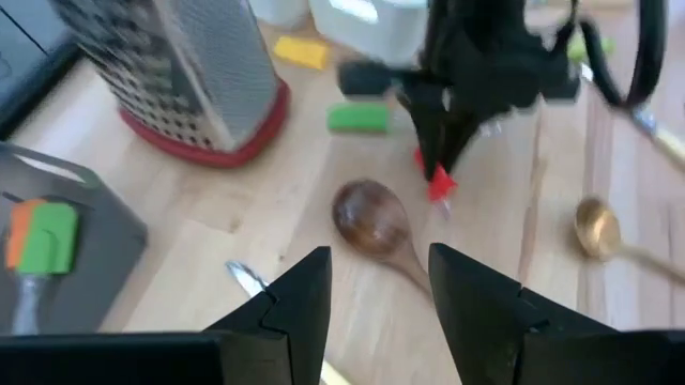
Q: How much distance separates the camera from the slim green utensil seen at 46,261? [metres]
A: approximately 0.27 metres
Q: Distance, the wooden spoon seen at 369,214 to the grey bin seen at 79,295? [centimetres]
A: approximately 24 centimetres
